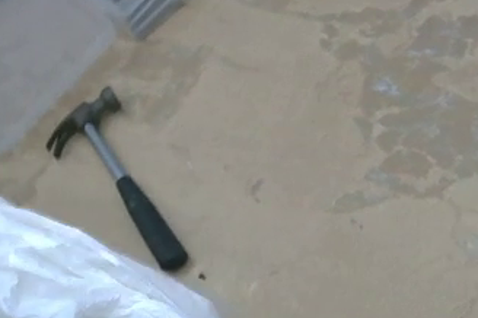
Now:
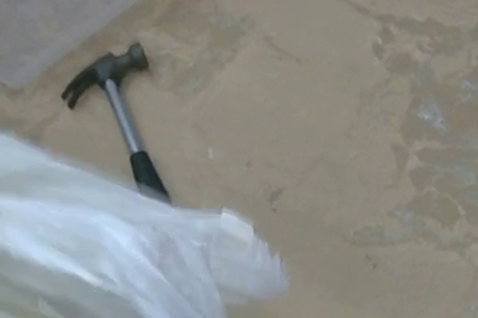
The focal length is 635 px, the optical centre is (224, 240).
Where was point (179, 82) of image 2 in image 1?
[152, 113]
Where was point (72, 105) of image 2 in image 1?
[58, 155]
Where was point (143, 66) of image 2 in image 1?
[116, 107]
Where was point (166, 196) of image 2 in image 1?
[154, 210]
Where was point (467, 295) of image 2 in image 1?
[453, 232]
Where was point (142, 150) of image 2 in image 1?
[125, 175]
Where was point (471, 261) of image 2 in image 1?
[451, 201]
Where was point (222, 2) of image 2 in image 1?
[178, 39]
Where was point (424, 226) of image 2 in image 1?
[400, 181]
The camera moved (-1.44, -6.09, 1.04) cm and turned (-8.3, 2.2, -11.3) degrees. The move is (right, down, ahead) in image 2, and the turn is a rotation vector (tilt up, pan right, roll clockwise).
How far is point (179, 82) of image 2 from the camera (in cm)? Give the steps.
Same point in image 1: (152, 113)
Lens distortion: small
Without the rotation = (152, 113) rotated by (8.3, -2.2, 11.3) degrees = (161, -1)
Disparity in y = -1 − 82 = -83 px
Pixels from centre = -1 − 240 = -241 px
Depth = (focal length × move down − pixels from centre × move ahead) / disparity = (635 × (-6.09) − (-241) × 1.04) / (-83) = (-3867.15 − (-250.64)) / (-83) = -3616.51 / (-83) = 43.6 cm
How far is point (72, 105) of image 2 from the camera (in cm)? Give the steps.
Same point in image 1: (58, 155)
Lens distortion: small
Without the rotation = (58, 155) rotated by (8.3, -2.2, 11.3) degrees = (56, 23)
Disparity in y = 23 − 105 = -82 px
Pixels from centre = 23 − 240 = -217 px
Depth = (focal length × move down − pixels from centre × move ahead) / disparity = (635 × (-6.09) − (-217) × 1.04) / (-82) = (-3867.15 − (-225.68)) / (-82) = -3641.47 / (-82) = 44.4 cm
